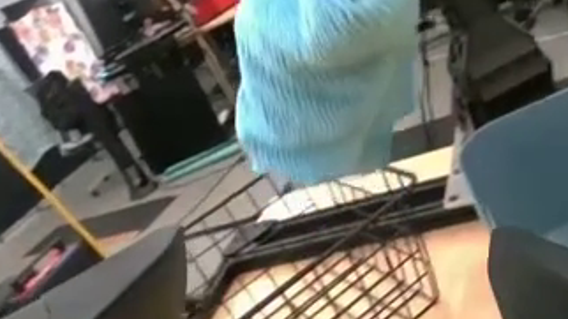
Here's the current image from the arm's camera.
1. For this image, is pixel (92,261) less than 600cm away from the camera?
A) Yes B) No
A)
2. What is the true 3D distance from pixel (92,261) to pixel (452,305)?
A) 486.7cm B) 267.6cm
B)
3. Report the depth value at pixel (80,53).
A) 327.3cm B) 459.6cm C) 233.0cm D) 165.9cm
B)
